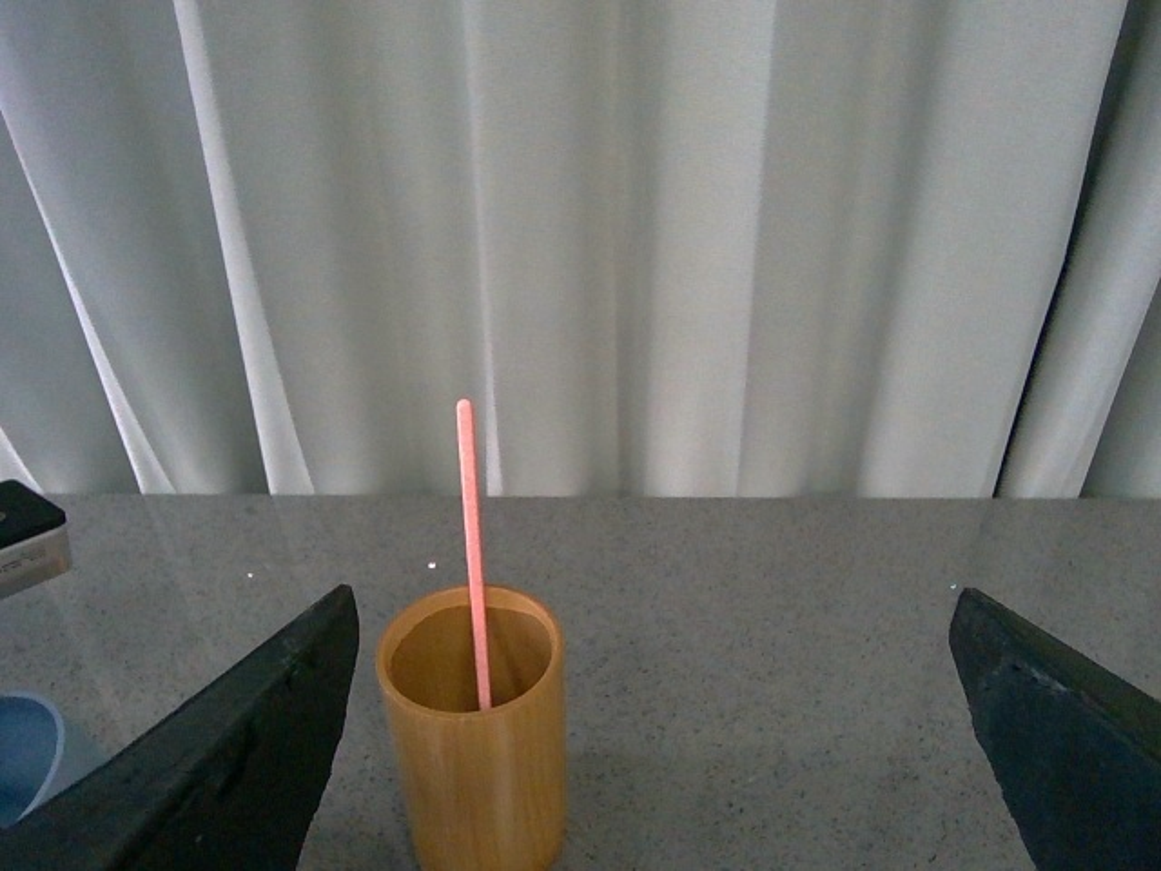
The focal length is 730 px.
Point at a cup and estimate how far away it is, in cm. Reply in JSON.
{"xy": [481, 772], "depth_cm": 29.6}
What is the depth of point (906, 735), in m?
0.42
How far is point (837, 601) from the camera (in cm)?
52.3
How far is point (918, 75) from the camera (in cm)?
48.6
